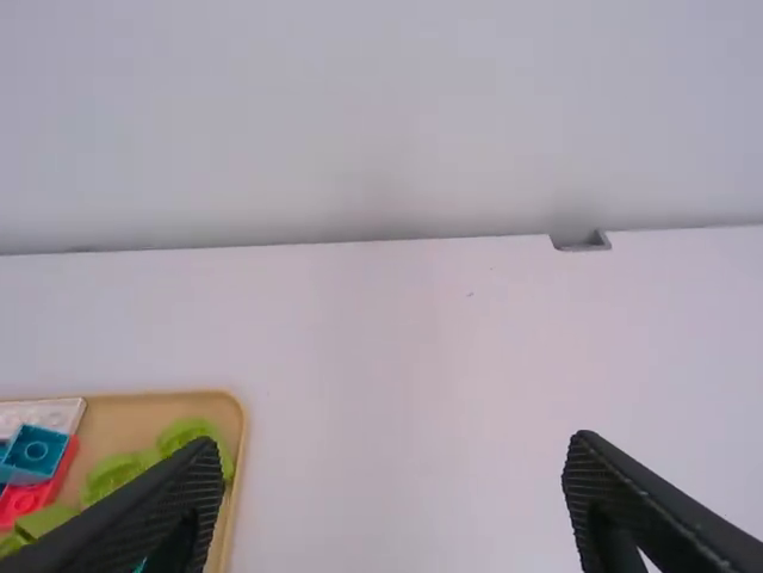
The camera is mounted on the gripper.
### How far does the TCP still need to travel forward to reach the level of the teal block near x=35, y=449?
17.6 cm.

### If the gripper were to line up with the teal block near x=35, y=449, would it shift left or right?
Left.

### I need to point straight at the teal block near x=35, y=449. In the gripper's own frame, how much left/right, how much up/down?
25.6 cm to the left and 17.4 cm down.

